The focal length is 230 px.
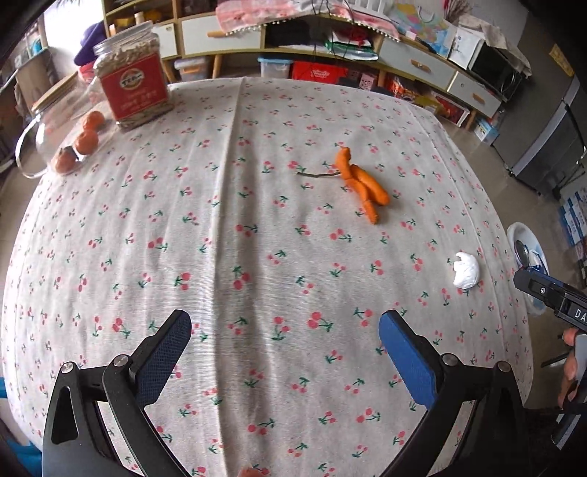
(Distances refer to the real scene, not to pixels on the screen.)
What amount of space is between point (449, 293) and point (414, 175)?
146mm

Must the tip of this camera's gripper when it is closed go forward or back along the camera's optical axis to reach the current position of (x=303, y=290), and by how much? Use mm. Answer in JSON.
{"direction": "forward", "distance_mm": 32}

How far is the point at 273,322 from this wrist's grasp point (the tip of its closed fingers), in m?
0.028

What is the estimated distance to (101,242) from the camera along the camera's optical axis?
158mm

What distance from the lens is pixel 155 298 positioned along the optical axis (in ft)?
0.476

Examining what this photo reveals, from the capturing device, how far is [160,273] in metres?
0.154

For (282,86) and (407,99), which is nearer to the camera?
(282,86)

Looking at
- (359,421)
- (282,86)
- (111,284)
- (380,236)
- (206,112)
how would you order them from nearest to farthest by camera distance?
(359,421), (111,284), (380,236), (206,112), (282,86)

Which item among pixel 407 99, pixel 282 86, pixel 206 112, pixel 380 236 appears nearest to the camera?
pixel 380 236

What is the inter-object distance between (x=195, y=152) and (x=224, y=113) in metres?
0.077

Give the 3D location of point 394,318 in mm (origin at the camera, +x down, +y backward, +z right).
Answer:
(33, -93, 50)

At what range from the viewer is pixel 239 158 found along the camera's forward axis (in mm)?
210

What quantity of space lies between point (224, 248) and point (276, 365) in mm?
94

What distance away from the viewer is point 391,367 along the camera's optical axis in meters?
0.141

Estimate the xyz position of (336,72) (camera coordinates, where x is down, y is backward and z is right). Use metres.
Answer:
(-0.888, -0.869, 0.251)

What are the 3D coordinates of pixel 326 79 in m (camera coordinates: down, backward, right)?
(-0.862, -0.905, 0.203)

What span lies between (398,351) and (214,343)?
0.373 feet

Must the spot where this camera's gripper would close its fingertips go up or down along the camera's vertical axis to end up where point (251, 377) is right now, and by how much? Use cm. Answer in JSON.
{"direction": "down", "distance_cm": 5.2}

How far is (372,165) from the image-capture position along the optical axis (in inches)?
9.05

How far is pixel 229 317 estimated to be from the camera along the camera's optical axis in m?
0.147

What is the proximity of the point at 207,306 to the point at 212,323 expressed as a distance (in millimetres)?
12

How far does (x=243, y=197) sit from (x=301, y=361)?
0.139 meters

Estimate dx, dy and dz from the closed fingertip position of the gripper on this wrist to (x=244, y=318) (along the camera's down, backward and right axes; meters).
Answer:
(0.014, -0.018, -0.029)

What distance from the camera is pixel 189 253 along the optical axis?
0.163 metres

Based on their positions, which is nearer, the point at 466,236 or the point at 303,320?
the point at 303,320

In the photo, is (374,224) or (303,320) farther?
(374,224)

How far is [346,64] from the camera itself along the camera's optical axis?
855 mm
